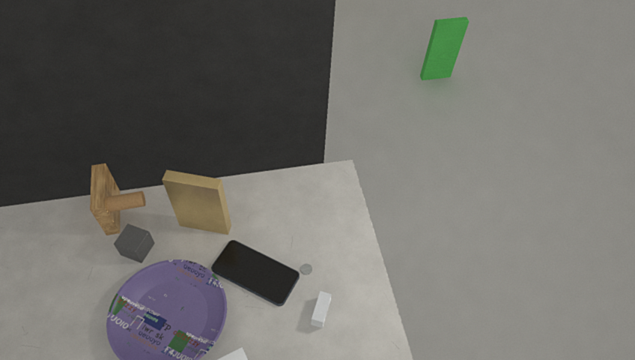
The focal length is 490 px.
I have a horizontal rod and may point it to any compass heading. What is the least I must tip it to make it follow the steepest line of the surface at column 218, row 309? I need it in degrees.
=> 27
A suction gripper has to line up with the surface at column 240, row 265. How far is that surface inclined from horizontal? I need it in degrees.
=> 0
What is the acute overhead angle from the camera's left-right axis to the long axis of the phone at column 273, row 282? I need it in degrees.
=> 27
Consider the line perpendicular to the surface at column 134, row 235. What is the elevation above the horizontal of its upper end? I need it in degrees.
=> 90
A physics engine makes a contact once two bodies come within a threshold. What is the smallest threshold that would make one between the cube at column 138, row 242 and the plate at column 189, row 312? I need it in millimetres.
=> 22
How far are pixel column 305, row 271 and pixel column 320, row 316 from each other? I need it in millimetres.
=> 103
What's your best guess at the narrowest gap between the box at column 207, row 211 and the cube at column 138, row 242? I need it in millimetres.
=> 55
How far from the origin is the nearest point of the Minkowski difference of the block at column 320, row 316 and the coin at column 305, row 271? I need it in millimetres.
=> 48
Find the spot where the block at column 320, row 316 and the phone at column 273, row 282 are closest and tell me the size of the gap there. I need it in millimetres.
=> 49
